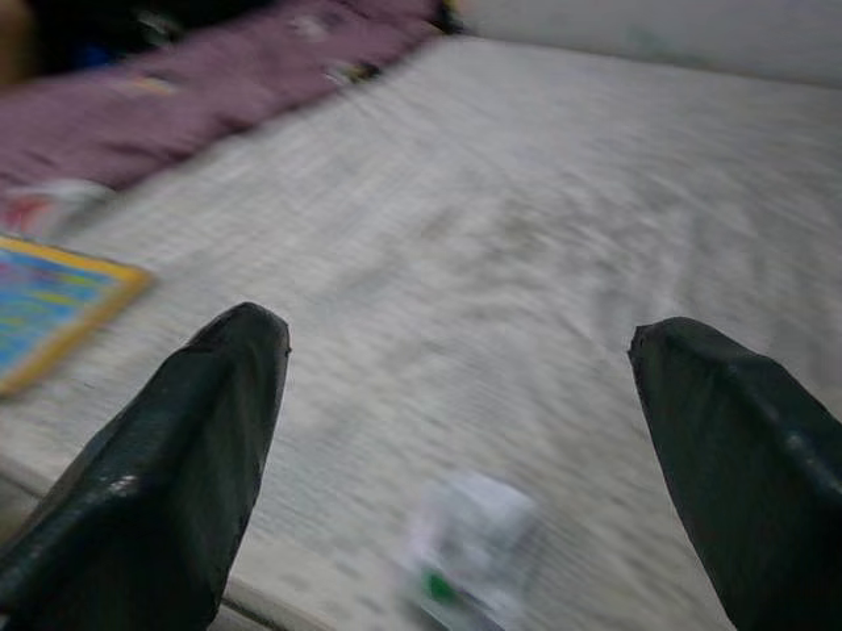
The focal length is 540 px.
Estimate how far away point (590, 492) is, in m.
0.323
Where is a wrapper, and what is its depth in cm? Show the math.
Location: (471, 550)
Edge pixels: (404, 539), (518, 562)
Size in the image = √((518 - 404)² + (562 - 539)²) = 116 px
Actual size ≈ 6.3 cm
Depth = focal length × actual size / size in the image = 540 × 6.3 / 116 = 29.3 cm
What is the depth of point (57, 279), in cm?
46.8
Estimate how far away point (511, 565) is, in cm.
28.4
